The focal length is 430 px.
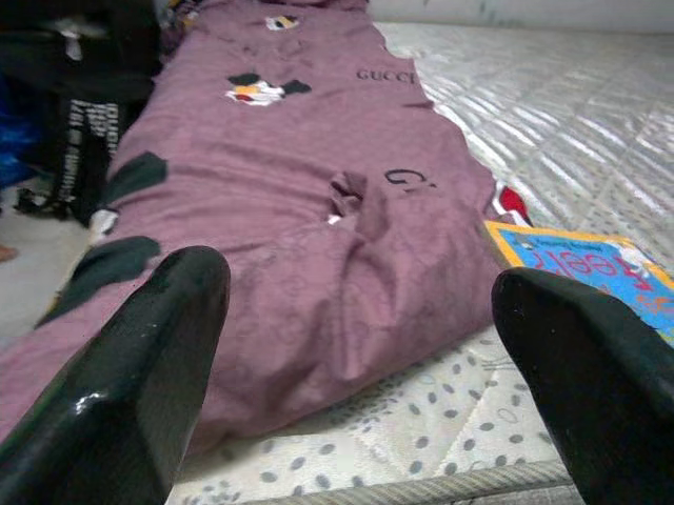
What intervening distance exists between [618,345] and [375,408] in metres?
0.20

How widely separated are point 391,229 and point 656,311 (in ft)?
0.67

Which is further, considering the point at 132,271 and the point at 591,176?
the point at 591,176

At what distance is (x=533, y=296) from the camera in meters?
0.09

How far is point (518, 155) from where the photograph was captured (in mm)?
565

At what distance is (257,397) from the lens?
7.91 inches

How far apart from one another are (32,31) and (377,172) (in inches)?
34.66

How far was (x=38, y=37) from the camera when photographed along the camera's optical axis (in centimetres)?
89.1

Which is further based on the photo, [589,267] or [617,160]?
[617,160]

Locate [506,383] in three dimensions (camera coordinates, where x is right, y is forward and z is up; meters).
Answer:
(0.105, 0.267, -0.082)

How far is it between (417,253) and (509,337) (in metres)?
0.18

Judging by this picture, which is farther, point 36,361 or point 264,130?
point 264,130

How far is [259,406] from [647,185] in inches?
21.49

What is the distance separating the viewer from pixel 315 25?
100.5 cm

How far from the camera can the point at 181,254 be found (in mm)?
92

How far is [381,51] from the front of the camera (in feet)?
2.79

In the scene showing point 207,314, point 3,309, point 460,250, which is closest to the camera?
point 207,314

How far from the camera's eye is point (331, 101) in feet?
2.08

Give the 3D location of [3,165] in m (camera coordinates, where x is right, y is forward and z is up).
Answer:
(-0.841, 1.065, 0.219)

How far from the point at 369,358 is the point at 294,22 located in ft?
3.29

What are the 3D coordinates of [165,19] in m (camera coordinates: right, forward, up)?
(-0.478, 1.170, 0.645)

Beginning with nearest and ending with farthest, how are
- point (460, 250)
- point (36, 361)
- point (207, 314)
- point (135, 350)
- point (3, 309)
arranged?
point (135, 350) → point (207, 314) → point (36, 361) → point (460, 250) → point (3, 309)

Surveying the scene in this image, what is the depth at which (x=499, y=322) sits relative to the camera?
0.333ft
